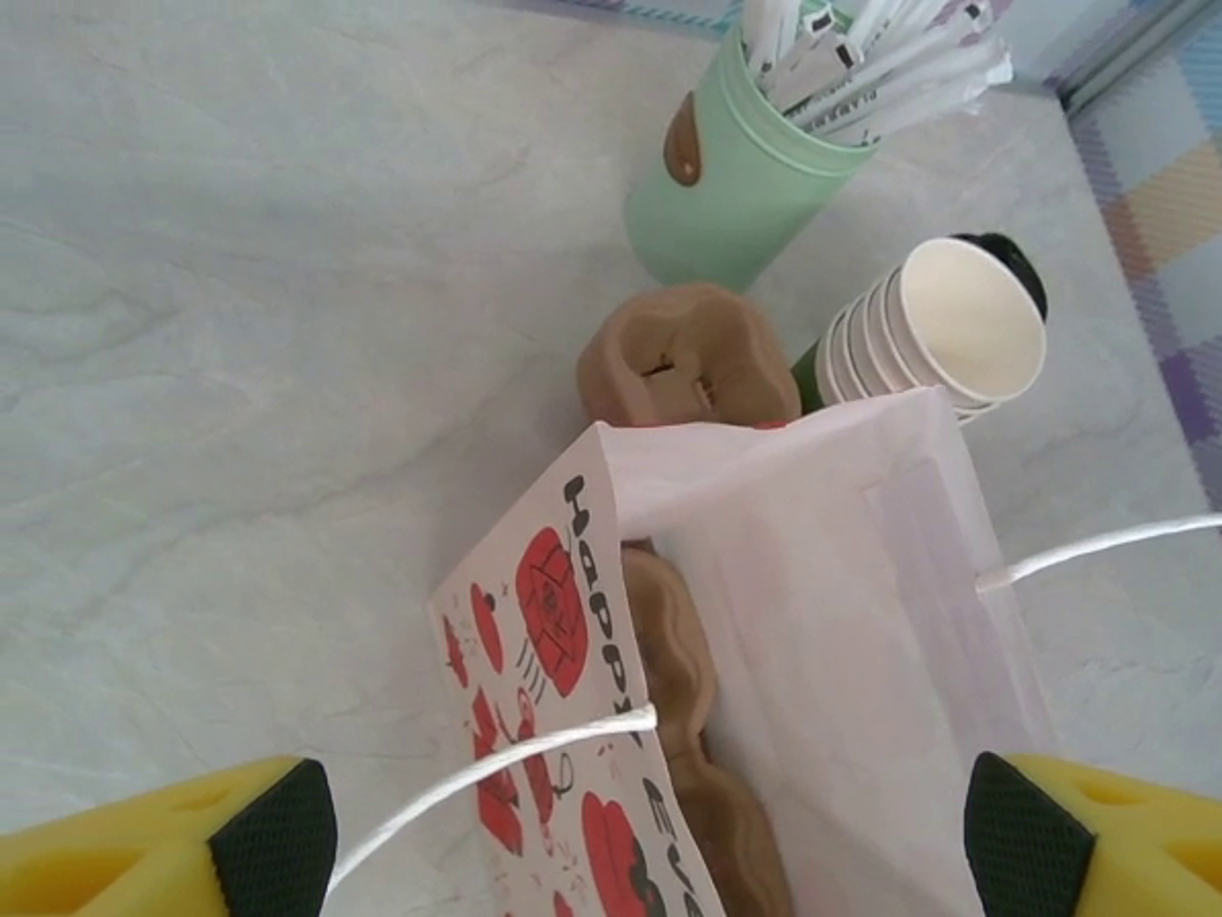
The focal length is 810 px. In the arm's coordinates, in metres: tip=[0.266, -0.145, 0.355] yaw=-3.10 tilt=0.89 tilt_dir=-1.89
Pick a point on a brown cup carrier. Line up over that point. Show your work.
Brown cup carrier: pixel (688, 353)
Going straight down, the gripper lands at: (368, 796)
Gap right in the image ≈ 0.145 m
Gap up in the image ≈ 0.236 m
Image right, in the arm's axes = (cos(yaw), sin(yaw)) = (cos(-3.10), sin(-3.10)) = (-0.999, -0.042)
Image up, in the arm's axes = (-sin(yaw), cos(yaw)) = (0.042, -0.999)
Move = gap right × image right + gap up × image up = 0.145 × (-0.999, -0.042) + 0.236 × (0.042, -0.999) = (-0.135, -0.242) m
New position = tip + move = (0.266, -0.145) + (-0.135, -0.242) = (0.131, -0.387) m
Distance to move = √((-0.135)² + (-0.242)²) = 0.277 m
Already lined up (within 0.02 m)? 0.277 ≥ 0.02, so no
